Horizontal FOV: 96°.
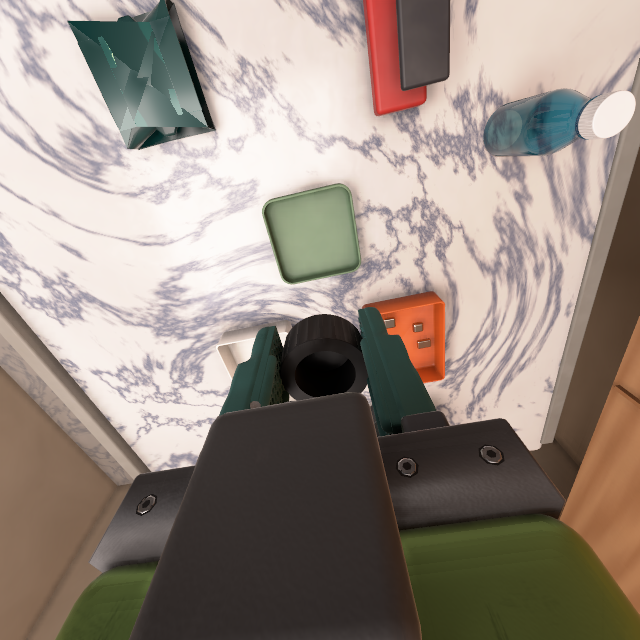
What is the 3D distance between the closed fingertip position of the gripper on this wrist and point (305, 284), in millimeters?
336

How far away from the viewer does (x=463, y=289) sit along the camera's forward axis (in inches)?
19.56

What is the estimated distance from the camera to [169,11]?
0.32m

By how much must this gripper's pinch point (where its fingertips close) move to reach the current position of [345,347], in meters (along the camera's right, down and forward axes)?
(0.011, 0.002, -0.026)

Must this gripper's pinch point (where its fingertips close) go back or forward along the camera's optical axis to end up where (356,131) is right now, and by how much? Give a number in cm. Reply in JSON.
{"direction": "forward", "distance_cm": 22.2}

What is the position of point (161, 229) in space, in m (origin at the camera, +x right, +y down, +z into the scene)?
(-0.242, -0.138, 0.436)

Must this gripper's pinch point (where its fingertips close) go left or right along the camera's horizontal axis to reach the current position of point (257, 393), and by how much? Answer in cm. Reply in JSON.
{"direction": "left", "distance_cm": 2.5}

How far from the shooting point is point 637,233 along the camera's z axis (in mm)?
1017

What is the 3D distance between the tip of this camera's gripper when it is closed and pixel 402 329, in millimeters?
403

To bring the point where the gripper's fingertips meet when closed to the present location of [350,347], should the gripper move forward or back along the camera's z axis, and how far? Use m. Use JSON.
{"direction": "back", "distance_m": 0.026}

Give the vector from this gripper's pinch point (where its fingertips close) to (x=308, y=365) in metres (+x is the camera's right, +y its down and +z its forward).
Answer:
(-0.007, 0.016, 0.006)

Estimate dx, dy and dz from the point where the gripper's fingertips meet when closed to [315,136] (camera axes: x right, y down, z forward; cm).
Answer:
(-0.7, -25.5, 22.3)

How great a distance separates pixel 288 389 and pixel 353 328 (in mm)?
45

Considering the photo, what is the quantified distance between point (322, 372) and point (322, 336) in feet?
0.14

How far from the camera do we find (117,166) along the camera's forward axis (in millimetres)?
393

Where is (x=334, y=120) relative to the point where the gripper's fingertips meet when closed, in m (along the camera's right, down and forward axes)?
(0.018, -0.271, 0.215)

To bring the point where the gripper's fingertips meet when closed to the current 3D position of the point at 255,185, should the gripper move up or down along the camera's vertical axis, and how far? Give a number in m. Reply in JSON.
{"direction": "up", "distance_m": 0.203}

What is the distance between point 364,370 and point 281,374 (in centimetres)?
4.0

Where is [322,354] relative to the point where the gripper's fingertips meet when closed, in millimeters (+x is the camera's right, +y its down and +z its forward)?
(1, 9, 3)

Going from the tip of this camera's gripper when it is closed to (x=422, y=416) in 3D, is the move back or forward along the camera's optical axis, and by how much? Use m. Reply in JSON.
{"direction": "back", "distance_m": 0.076}
